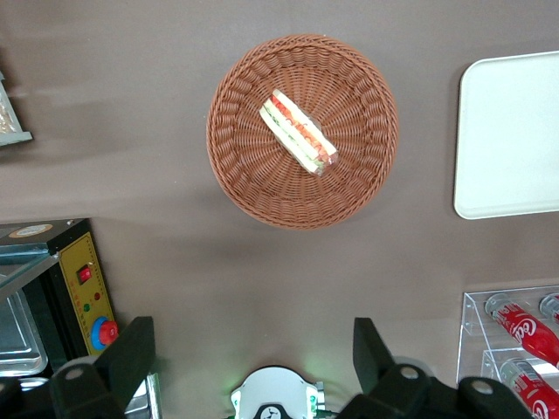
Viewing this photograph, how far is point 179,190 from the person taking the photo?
59.9cm

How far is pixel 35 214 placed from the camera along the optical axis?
616mm

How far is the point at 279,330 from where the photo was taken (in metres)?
0.692

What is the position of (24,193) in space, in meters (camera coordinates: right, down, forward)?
(-0.461, -0.037, 0.603)

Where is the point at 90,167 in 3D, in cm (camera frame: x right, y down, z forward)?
(-33.4, -8.2, 58.8)

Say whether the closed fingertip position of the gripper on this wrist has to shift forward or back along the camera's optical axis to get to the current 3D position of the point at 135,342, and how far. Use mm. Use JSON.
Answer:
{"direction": "back", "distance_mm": 35}

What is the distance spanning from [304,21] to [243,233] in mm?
364

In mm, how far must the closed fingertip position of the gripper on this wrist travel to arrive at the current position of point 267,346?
586

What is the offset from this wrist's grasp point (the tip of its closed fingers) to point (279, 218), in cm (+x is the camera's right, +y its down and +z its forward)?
(0.9, -4.5, 40.2)

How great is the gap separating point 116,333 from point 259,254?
1.062ft

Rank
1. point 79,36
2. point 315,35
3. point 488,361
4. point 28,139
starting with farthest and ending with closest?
point 488,361 > point 28,139 > point 79,36 > point 315,35

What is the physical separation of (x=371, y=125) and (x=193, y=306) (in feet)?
1.565

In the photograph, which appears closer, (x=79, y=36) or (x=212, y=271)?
(x=79, y=36)

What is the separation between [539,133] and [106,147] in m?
0.730

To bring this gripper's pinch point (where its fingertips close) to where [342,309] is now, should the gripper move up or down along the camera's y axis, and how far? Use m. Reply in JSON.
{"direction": "down", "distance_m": 0.138}

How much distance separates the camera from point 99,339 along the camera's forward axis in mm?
612

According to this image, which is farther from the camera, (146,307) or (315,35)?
(146,307)

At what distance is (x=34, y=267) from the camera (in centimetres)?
47.8

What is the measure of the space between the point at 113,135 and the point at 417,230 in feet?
1.835

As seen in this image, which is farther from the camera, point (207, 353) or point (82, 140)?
point (207, 353)

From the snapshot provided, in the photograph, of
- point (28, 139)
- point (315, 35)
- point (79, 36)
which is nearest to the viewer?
point (315, 35)

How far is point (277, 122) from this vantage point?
494mm

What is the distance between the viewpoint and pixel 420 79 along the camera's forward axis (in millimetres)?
538

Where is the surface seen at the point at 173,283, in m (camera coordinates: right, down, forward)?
(-0.211, 0.135, 0.659)

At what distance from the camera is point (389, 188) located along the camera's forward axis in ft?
1.952

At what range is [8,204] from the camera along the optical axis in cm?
61.0

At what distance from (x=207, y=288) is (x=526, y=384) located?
56.9 cm
